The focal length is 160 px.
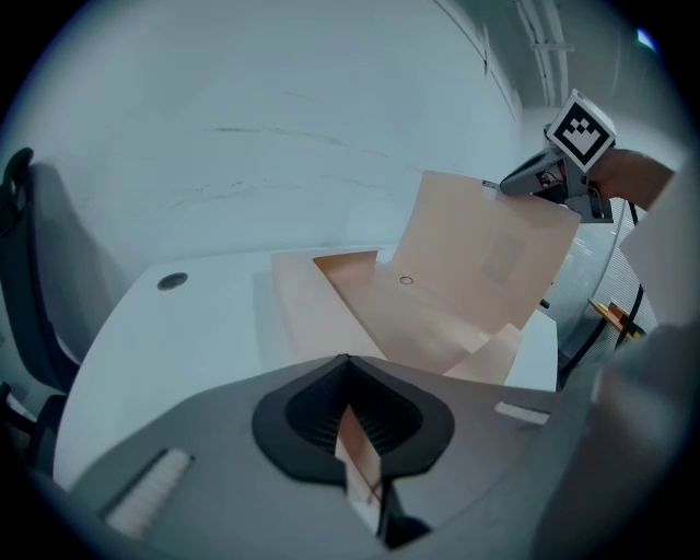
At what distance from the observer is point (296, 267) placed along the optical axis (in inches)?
8.72

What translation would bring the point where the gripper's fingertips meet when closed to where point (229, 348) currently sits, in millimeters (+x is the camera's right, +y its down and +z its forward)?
(-159, 36, 59)

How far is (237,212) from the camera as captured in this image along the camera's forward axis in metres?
0.344

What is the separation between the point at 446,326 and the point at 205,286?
0.446m

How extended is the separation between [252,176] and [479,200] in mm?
503

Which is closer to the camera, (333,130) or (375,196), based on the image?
(333,130)

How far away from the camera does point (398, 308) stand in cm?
28.0

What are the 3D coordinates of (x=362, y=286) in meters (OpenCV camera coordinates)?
(0.023, 0.018, 0.314)

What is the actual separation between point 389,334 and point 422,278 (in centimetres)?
17.6

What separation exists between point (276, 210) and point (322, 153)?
0.649ft

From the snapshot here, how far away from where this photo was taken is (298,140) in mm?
335

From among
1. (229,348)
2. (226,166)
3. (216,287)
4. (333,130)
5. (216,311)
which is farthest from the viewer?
(333,130)

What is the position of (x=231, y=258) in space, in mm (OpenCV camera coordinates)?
(-288, -44, 348)

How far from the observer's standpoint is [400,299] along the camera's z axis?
0.988 feet

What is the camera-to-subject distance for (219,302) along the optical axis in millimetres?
225

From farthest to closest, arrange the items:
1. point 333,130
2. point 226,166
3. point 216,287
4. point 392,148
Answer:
point 392,148
point 333,130
point 226,166
point 216,287

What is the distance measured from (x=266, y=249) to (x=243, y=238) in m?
0.068

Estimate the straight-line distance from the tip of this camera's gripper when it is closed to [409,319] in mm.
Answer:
180

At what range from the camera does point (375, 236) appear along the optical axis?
602 millimetres

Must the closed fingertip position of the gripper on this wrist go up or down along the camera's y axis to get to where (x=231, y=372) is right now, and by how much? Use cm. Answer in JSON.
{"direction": "down", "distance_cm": 5.5}

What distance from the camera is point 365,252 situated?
33.0 cm

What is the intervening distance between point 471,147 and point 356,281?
1.064m

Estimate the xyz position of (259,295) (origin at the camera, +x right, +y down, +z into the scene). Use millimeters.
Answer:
(-156, 33, 263)

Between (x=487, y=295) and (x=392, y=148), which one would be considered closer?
(x=487, y=295)

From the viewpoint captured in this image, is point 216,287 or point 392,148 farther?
point 392,148

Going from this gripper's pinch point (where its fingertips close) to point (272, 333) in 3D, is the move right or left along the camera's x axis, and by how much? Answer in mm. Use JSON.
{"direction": "left", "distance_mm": 114}

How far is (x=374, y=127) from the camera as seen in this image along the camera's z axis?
1.329 ft
